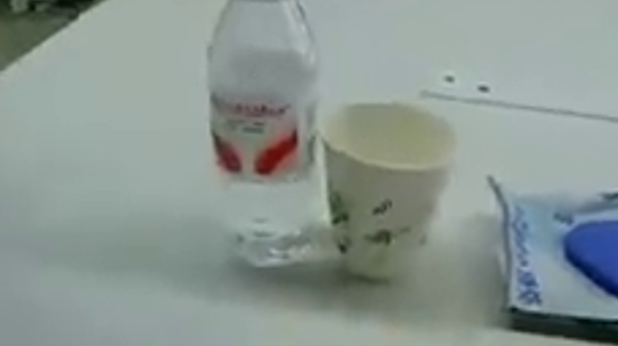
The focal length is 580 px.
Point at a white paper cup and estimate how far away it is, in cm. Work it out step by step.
Position in the image: (409, 137)
Opposite edges: (387, 104), (387, 279)
Size in the image = 279 − 104 = 175 px
Real size ≈ 9.7 cm
Distance from the camera = focal length × real size ÷ size in the image = 580 × 9.7 ÷ 175 = 32.1 cm
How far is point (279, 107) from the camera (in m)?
0.269
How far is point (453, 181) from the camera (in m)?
0.412
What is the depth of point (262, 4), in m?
0.256
